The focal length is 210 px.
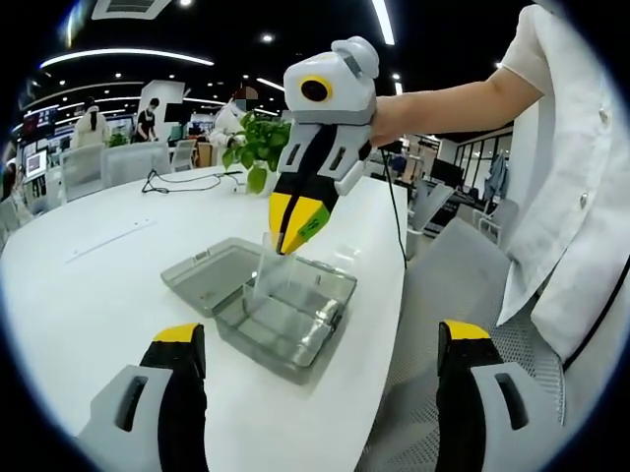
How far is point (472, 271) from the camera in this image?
232 mm

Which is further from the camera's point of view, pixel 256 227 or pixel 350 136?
pixel 256 227

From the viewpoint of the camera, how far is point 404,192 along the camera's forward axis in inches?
55.41

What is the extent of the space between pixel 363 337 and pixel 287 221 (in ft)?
0.602

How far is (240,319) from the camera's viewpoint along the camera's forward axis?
0.229 m

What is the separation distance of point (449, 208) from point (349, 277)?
9.523 feet

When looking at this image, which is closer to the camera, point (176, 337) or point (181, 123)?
point (176, 337)

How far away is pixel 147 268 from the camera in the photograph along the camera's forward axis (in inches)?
10.27

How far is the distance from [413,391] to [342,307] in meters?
0.135

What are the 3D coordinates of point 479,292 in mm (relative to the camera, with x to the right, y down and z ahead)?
(200, 72, 194)

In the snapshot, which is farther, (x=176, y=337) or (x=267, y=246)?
(x=267, y=246)

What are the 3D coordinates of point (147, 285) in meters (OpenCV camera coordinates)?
(-0.265, 0.078, 0.230)

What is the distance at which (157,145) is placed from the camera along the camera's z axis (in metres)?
0.845

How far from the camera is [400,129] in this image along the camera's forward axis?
0.703 feet

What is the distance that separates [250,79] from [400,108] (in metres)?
5.286

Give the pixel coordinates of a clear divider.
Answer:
[268,270]

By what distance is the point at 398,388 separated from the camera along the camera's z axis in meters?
0.180

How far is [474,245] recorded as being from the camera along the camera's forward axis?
259 mm
